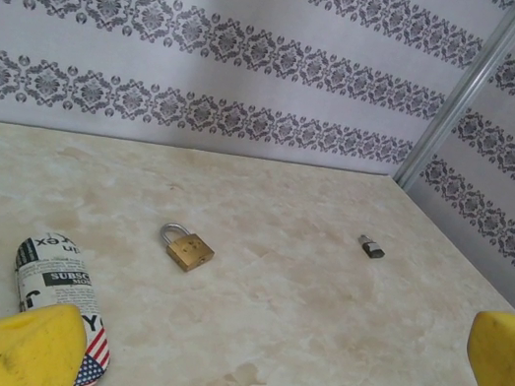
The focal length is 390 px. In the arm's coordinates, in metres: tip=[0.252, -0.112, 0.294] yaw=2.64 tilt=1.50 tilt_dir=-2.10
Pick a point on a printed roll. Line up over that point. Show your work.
Printed roll: at (57, 277)
Where the gripper would land: below the picture
Error right in the picture ≈ -0.114 m
Error up in the picture ≈ 0.199 m
Picture right, in the arm's axes = (cos(yaw), sin(yaw)) = (cos(2.64), sin(2.64)) = (-0.877, 0.481)
Picture up, in the arm's axes = (-sin(yaw), cos(yaw)) = (-0.481, -0.877)
Move = error right * picture right + error up * picture up = -0.114 * (-0.877, 0.481) + 0.199 * (-0.481, -0.877) = (0.004, -0.229) m
New position = tip + move = (0.252, -0.112) + (0.004, -0.229) = (0.256, -0.341) m
Length of the move = sqrt(0.004^2 + (-0.229)^2) = 0.229 m
Already lined up (within 0.02 m)? 0.229 >= 0.02, so no
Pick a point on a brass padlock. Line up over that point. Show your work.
Brass padlock: at (189, 249)
Where the gripper would land: below the picture
Error right in the picture ≈ -0.003 m
Error up in the picture ≈ 0.313 m
Picture right, in the arm's axes = (cos(yaw), sin(yaw)) = (cos(2.64), sin(2.64)) = (-0.877, 0.481)
Picture up, in the arm's axes = (-sin(yaw), cos(yaw)) = (-0.481, -0.877)
Move = error right * picture right + error up * picture up = -0.003 * (-0.877, 0.481) + 0.313 * (-0.481, -0.877) = (-0.148, -0.276) m
New position = tip + move = (0.252, -0.112) + (-0.148, -0.276) = (0.104, -0.388) m
Length of the move = sqrt((-0.148)^2 + (-0.276)^2) = 0.313 m
Already lined up (within 0.02 m)? 0.313 >= 0.02, so no
